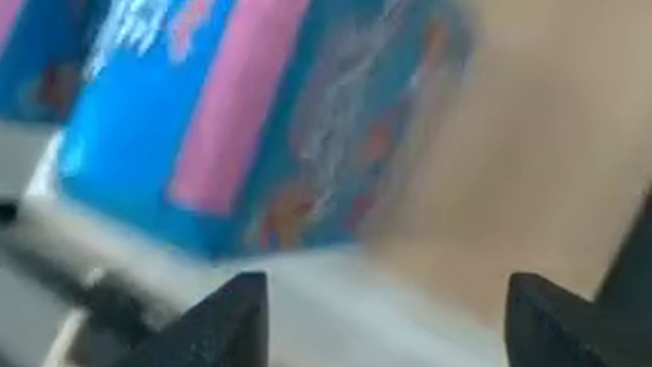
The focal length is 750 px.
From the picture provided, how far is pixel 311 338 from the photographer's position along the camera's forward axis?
24.3 centimetres

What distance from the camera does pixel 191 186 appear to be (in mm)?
122

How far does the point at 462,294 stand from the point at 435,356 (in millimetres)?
21

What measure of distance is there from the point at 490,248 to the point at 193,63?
0.13 meters

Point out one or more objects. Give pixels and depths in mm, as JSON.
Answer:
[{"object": "blue boxes", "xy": [244, 53], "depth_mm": 122}]

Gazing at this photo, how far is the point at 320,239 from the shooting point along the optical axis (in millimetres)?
176

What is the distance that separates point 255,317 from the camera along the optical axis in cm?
9.2

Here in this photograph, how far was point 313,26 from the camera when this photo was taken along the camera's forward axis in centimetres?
12.6

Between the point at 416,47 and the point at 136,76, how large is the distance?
81 mm

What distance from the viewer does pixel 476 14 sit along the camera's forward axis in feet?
0.76

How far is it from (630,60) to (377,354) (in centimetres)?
11.7

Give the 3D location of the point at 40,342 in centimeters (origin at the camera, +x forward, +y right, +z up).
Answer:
(141.2, -54.4, -30.3)

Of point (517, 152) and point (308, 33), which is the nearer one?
point (308, 33)

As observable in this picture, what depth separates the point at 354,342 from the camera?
239mm

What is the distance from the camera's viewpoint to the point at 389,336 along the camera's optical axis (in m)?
0.23

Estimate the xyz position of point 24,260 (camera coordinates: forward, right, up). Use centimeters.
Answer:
(25.9, -10.6, -2.7)

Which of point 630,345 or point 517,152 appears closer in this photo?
point 630,345

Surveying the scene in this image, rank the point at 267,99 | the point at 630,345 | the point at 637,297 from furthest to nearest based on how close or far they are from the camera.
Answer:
the point at 637,297, the point at 267,99, the point at 630,345
